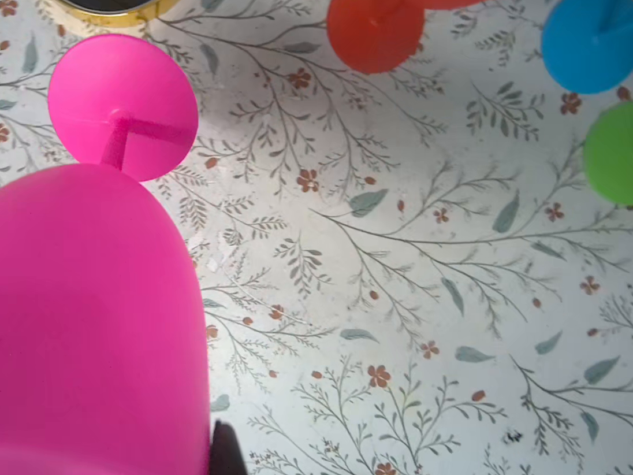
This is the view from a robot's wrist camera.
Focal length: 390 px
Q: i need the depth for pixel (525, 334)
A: 37.5 cm
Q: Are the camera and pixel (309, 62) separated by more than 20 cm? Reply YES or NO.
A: YES
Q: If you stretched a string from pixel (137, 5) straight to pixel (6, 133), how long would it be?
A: 14.6 cm
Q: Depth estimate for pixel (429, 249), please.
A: 35.2 cm
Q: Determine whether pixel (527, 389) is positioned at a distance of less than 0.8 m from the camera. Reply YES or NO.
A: YES
